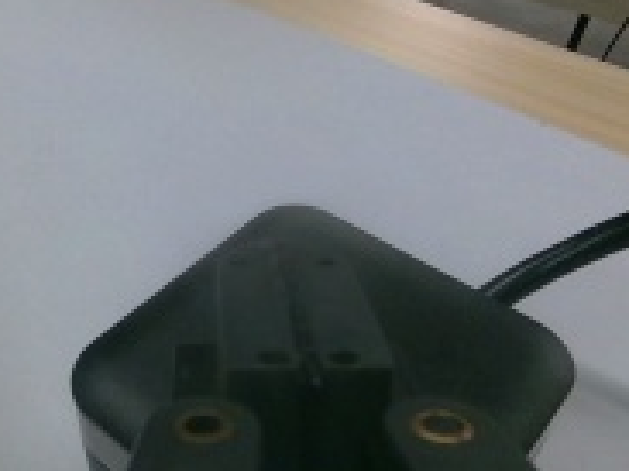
Not the pixel distance, the real one: how far is the point at (70, 266) from the point at (403, 183)? (Unit: centimeters)
Answer:
Around 10.5cm
What's the distance from my viewpoint to the point at (517, 80)? (Unit: centimeters)
Answer:
Around 33.4cm
How far is the point at (403, 183) from me, looking through this camera? (Unit: centimeters)
Answer:
Around 24.0cm
What's the distance to the point at (438, 342) from the camera position? (Unit: centimeters)
Answer:
Around 9.9cm
Find out if the point at (396, 311) is farther than 20cm from the camera
Answer:
No
depth check: the point at (70, 266) beyond the point at (18, 5)?
Answer:
No
